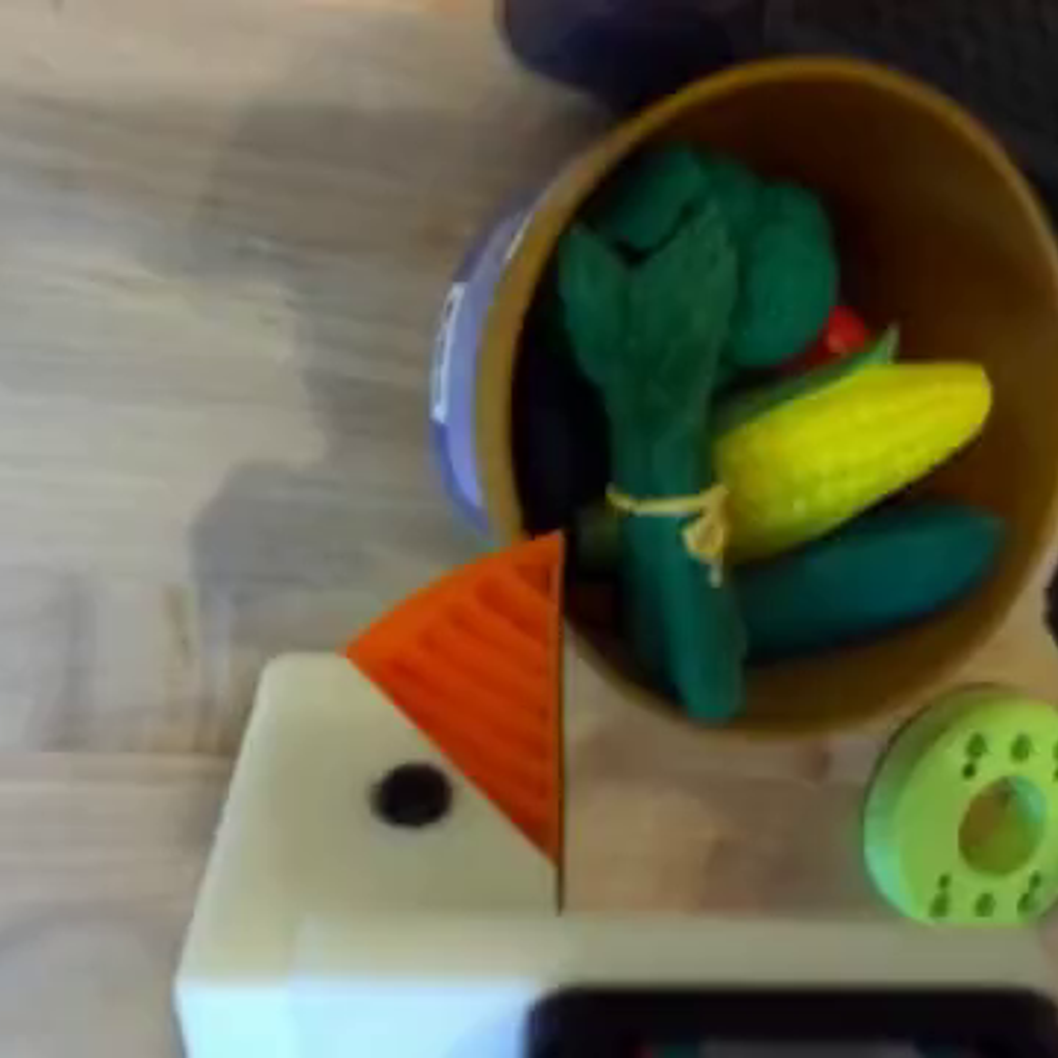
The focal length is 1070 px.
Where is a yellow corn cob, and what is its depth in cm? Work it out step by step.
Position in the image: (856, 439)
Edge pixels: (823, 390), (873, 499)
Size in the image = √((873 - 823)² + (499 - 390)²) = 120 px
Actual size ≈ 2.5 cm
Depth = focal length × actual size / size in the image = 1070 × 2.5 / 120 = 22.3 cm
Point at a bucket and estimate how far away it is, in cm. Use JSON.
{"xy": [836, 127], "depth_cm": 22.1}
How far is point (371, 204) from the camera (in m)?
0.273
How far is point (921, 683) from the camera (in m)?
0.235
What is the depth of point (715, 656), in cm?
21.1
